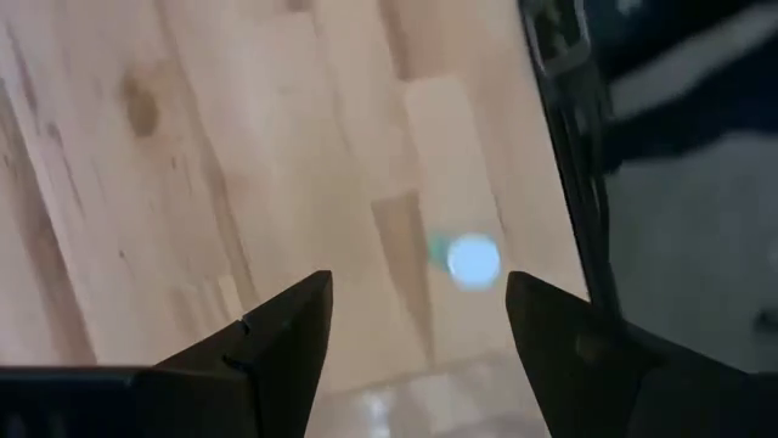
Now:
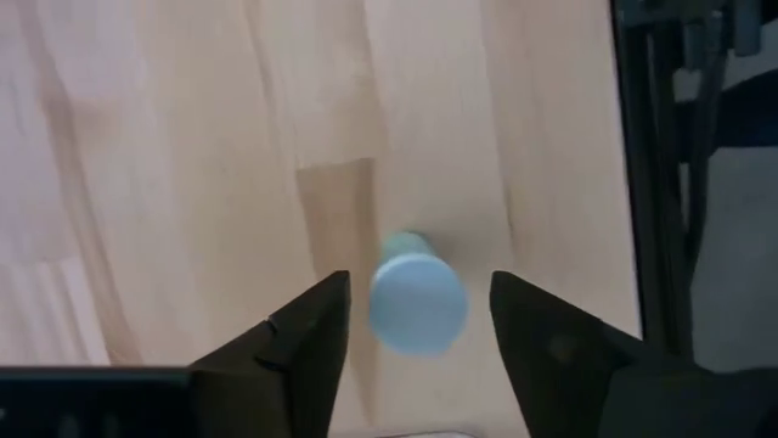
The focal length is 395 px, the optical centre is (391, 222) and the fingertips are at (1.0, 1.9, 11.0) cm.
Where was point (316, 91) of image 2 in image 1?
[378, 153]
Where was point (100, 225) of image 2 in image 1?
[244, 250]
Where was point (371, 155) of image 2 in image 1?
[415, 188]
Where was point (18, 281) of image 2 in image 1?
[190, 294]
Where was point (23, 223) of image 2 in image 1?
[192, 254]
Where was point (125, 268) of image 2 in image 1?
[262, 276]
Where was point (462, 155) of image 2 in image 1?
[469, 182]
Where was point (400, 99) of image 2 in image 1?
[428, 150]
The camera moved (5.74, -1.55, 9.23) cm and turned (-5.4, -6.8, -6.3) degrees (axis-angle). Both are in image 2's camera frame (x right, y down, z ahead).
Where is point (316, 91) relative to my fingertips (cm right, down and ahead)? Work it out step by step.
Same point in image 1: (378, 153)
Lens distortion: small
With the camera's turn undone = (378, 153) rotated by (5.4, 6.8, 6.3) degrees = (435, 115)
Parallax in x = 435 - 316 = 119 px
Pixels from centre = 435 - 391 = 44 px
Depth = (focal length * move right - pixels from centre * move ahead) / parallax = (395 * 5.74 - 44 * 9.23) / 119 = (2267.3 - 406.12) / 119 = 1861.18 / 119 = 15.6 cm
Right of the camera = (x - centre x) * depth / focal length = (316 - 391) * 15.6 / 395 = -3.0 cm
Down from the camera = (y - centre y) * depth / focal length = (91 - 222) * 15.6 / 395 = -5.2 cm
From the fingertips = (right, down, depth) - fingertips = (-3.0, -5.2, 15.6) - (1.0, 1.9, 11.0) = (-4.0, -7.1, 4.6) cm
Between the fingers? no
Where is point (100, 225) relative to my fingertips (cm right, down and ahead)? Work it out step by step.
Same point in image 1: (244, 250)
Lens distortion: small
With the camera's turn undone = (244, 250) rotated by (5.4, 6.8, 6.3) degrees = (295, 199)
Parallax in x = 295 - 100 = 195 px
Pixels from centre = 295 - 391 = -96 px
Depth = (focal length * move right - pixels from centre * move ahead) / parallax = (395 * 5.74 - (-96) * 9.23) / 195 = (2267.3 - (-886.08)) / 195 = 3153.38 / 195 = 16.2 cm
Right of the camera: about -12.1 cm
Down from the camera: about 0.2 cm
From the fingertips = (right, down, depth) - fingertips = (-12.1, 0.2, 16.2) - (1.0, 1.9, 11.0) = (-13.1, -1.7, 5.2) cm
Between the fingers? no
